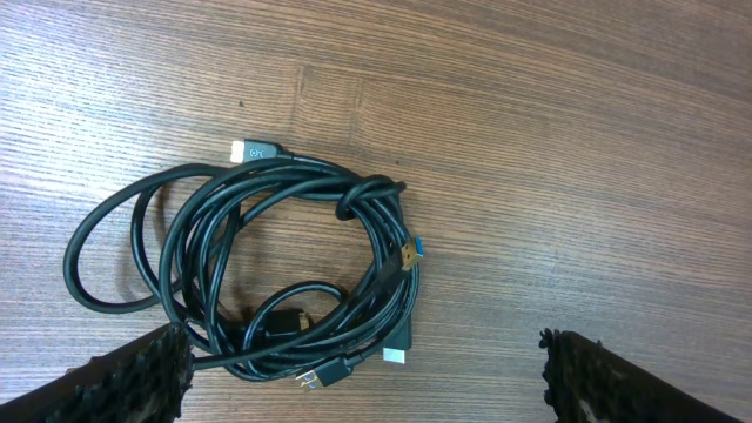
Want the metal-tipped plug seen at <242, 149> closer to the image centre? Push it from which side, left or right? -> left
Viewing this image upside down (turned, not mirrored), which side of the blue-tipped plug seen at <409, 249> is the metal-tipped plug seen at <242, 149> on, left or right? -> right
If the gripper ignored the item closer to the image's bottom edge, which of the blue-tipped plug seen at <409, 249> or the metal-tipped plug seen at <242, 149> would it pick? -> the metal-tipped plug
